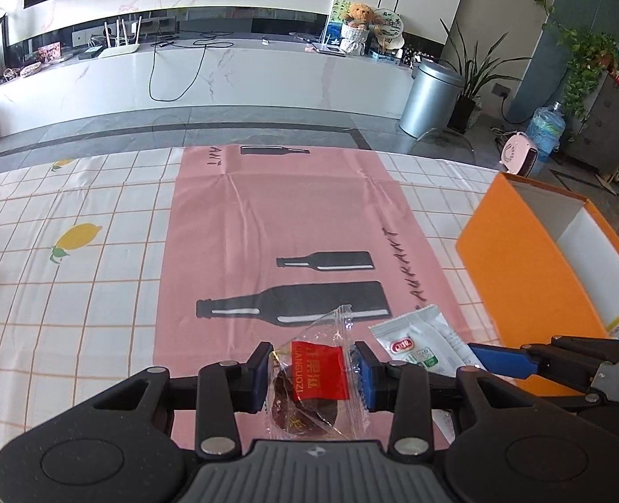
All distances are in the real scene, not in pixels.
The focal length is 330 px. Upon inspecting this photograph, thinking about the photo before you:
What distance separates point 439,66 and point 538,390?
166.4 centimetres

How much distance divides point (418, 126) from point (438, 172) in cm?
123.2

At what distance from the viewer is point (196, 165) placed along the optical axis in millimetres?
403

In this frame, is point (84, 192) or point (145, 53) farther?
point (145, 53)

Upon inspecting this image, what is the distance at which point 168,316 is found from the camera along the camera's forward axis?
255 mm

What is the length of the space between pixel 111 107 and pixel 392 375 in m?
1.728

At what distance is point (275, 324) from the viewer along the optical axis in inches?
10.63

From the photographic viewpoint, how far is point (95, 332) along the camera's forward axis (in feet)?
0.753

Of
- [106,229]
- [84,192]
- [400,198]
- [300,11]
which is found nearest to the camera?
[106,229]

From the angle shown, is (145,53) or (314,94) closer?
(145,53)

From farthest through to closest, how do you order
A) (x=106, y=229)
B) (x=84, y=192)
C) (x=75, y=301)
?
(x=84, y=192), (x=106, y=229), (x=75, y=301)

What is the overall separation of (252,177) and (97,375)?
288 mm

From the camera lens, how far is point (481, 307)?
32.1 centimetres

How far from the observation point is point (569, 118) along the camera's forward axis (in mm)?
1849

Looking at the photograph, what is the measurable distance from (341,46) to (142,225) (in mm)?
1614

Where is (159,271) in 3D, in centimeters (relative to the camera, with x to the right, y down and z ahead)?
(-14.0, 1.7, 28.5)

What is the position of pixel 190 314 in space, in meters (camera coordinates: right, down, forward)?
(-0.100, 0.052, 0.261)

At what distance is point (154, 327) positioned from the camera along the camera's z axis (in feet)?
0.807

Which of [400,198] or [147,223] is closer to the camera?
[147,223]

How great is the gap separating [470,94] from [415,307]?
6.416 ft

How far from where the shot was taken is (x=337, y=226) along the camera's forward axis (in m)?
0.366

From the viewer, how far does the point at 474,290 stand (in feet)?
1.108

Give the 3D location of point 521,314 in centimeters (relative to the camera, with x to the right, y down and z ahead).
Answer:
(20.5, 5.8, 26.7)
